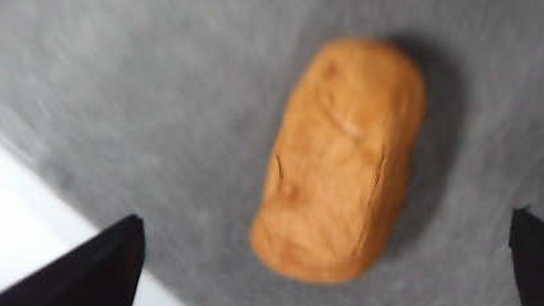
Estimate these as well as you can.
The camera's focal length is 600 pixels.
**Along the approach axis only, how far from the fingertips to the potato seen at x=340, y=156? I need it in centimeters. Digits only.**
8

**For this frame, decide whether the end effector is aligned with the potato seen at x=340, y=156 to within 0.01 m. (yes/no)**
no

